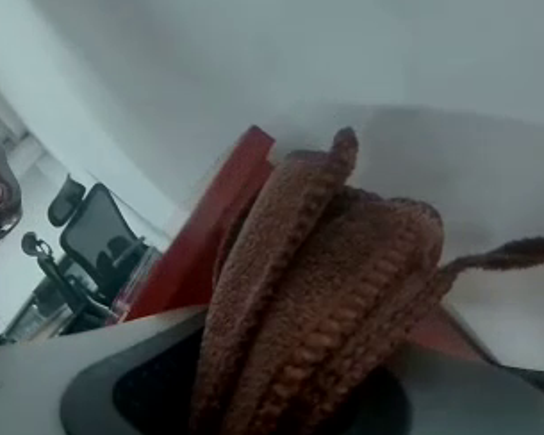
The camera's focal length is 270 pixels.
**Tell me if the spot at 316,309 is nearer to the camera than 10 cm.
Options: No | Yes**
Yes

**Find the distance between the spot at 359,305 and the camera.
Options: 7.1 cm | 14.1 cm**
7.1 cm

**Please tell me the depth of the spot at 223,419 as seen from the camera.
Options: 3.1 cm | 7.8 cm | 4.9 cm**
7.8 cm

**What's the depth of the spot at 259,423 in this frame?
Options: 13.5 cm | 7.1 cm**
7.1 cm

